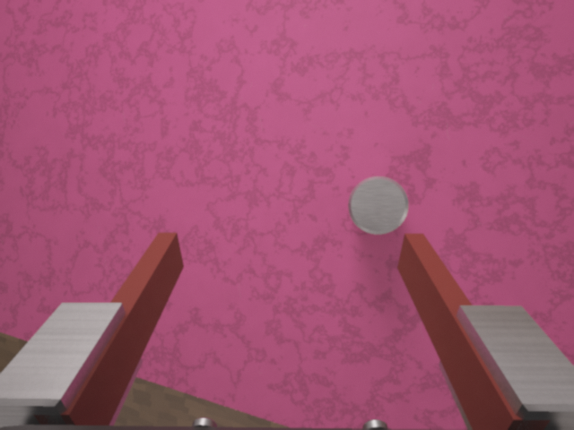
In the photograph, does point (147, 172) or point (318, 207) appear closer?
point (318, 207)

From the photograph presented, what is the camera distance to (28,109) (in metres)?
0.72

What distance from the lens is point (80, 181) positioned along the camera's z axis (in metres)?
0.67

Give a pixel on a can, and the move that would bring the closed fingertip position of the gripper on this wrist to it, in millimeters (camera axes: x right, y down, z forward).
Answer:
(378, 205), offset (113, -28, 255)

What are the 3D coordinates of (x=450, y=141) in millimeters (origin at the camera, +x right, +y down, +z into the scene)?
(247, -112, 475)

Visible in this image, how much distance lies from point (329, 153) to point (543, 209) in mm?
315

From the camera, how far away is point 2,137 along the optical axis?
2.441ft

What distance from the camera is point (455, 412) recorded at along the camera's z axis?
463 mm

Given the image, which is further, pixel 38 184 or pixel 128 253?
pixel 38 184

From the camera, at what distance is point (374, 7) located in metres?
0.51

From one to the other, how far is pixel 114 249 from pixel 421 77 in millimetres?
649

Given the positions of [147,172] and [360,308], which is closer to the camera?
[360,308]

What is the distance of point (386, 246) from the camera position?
49.7 cm

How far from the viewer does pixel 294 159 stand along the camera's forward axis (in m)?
0.54

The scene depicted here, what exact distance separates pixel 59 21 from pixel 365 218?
810mm

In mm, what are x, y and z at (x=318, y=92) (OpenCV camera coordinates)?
(54, -208, 534)

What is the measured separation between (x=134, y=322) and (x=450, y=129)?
505mm

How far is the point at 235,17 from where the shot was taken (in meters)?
0.58
